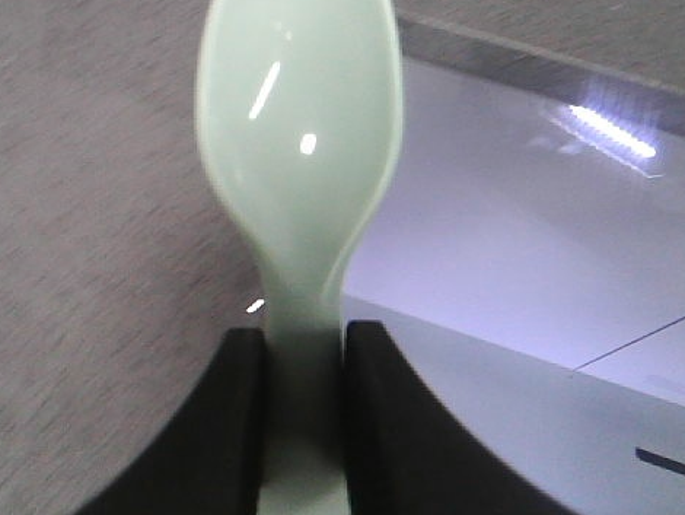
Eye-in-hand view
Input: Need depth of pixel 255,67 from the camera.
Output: 13.0 cm
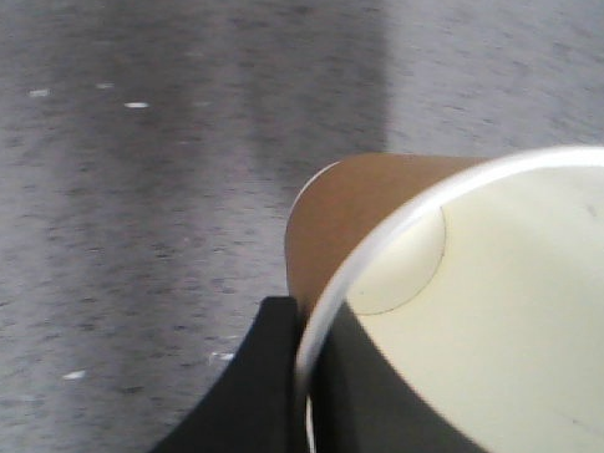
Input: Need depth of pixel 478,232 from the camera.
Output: 18.5 cm
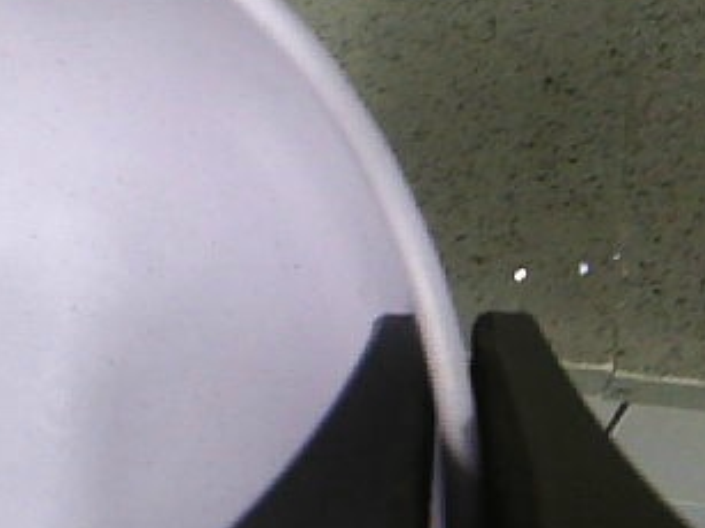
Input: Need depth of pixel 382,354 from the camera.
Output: 10.7 cm
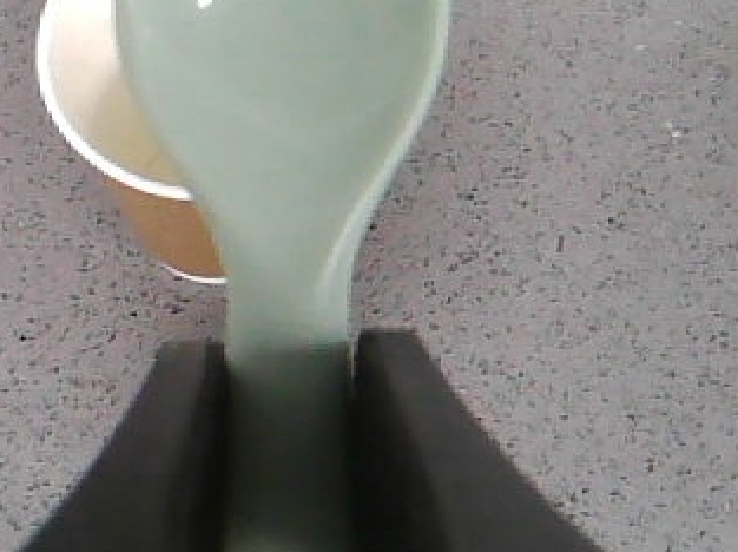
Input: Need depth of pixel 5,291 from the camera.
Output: 41.2 cm
